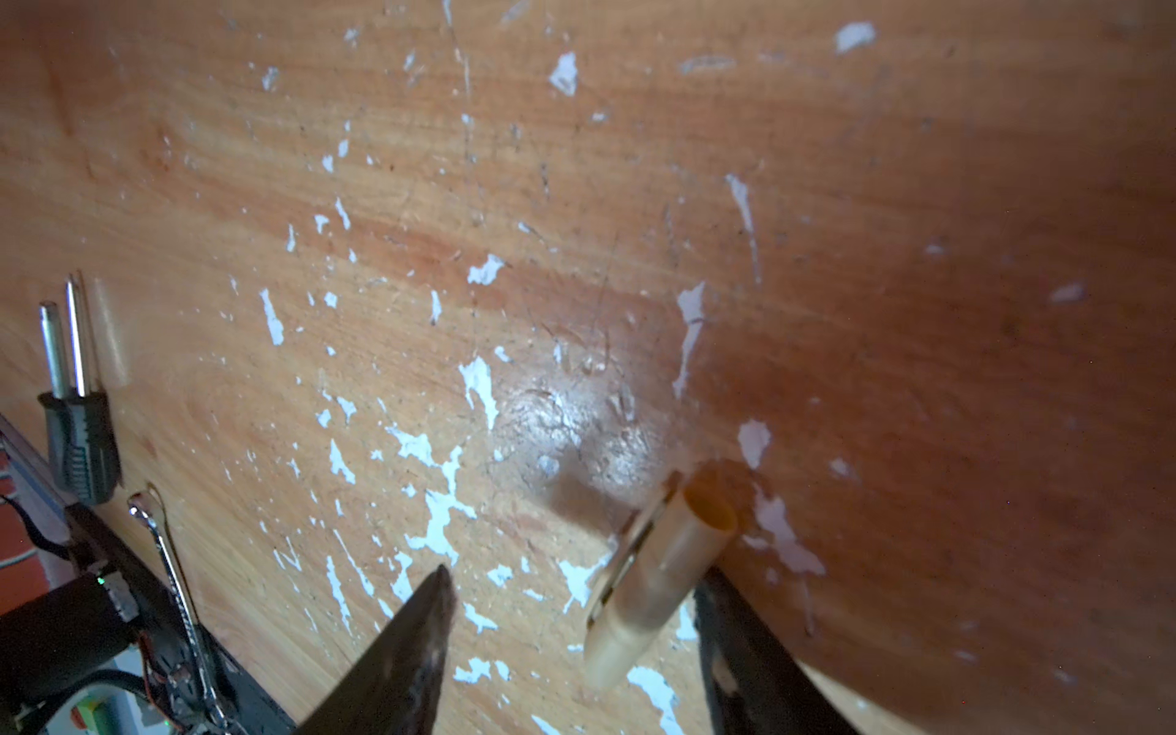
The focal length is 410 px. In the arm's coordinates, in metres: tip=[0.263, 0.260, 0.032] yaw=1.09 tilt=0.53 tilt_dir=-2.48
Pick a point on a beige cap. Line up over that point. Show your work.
Beige cap: pixel (662, 573)
Where the gripper would land: (600, 546)
Gap right in the picture: about 0.020 m
Gap up in the picture: about 0.009 m (measured in the arm's xy plane; from this camera angle, the point appears below the landing spot)
Picture right, in the arm's axes = (cos(yaw), sin(yaw)) = (cos(1.09), sin(1.09)) = (0.462, 0.887)
Picture up, in the arm's axes = (-sin(yaw), cos(yaw)) = (-0.887, 0.462)
Move = gap right * picture right + gap up * picture up = 0.020 * (0.462, 0.887) + 0.009 * (-0.887, 0.462) = (0.001, 0.022) m
New position = tip + move = (0.263, 0.260) + (0.001, 0.022) = (0.264, 0.282) m
Distance to move = sqrt(0.001^2 + 0.022^2) = 0.022 m
Lined up already (within 0.02 m)? 0.022 >= 0.02, so no
